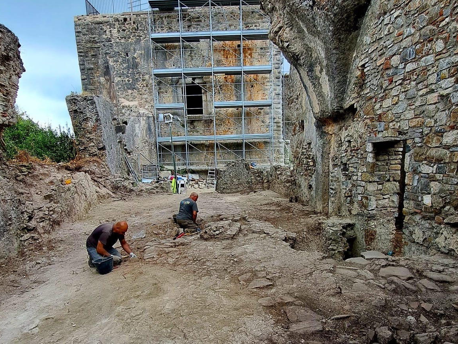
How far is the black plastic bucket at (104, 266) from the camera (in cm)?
405.1
